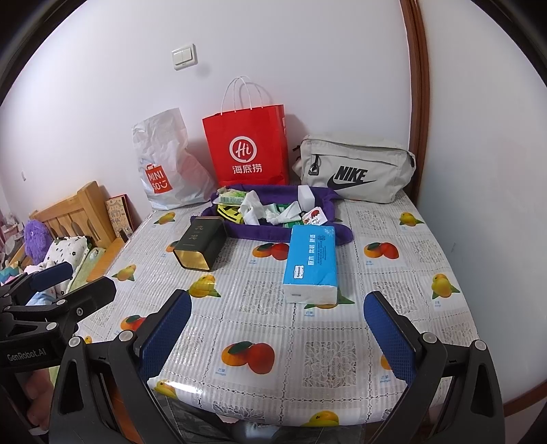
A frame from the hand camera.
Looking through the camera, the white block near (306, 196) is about 533 mm away.
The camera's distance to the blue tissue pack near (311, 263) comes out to 346 mm.
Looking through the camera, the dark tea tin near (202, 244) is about 411 mm away.
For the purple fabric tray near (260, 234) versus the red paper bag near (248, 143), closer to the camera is the purple fabric tray.
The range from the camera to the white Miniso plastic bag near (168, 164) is 540 mm.
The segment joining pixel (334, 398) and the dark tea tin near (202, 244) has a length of 365 mm.
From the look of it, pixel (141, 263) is 469 mm from the camera.
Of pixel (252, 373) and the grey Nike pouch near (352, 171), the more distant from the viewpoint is the grey Nike pouch near (352, 171).
